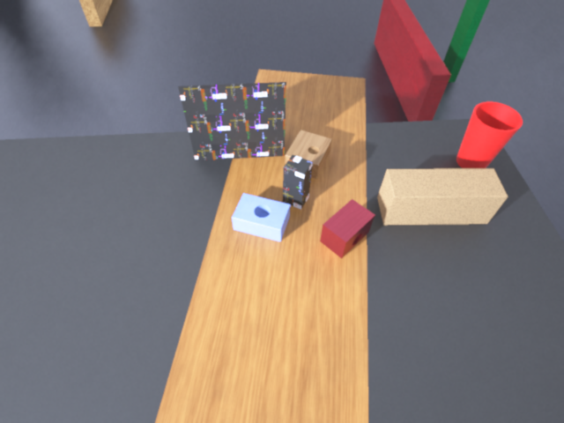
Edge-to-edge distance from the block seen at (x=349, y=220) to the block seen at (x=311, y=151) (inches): 3
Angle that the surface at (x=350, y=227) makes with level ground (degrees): 0
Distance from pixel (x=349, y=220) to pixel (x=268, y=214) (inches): 5
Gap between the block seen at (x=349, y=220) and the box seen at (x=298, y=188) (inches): 2
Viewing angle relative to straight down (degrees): 37
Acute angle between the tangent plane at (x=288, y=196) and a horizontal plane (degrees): 90
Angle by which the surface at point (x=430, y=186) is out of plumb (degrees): 90
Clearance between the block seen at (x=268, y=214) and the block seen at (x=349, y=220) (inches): 2
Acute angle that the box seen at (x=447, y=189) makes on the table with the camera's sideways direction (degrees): 1
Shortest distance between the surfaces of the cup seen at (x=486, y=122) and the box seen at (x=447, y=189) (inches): 2
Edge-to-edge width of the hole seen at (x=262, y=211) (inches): 1
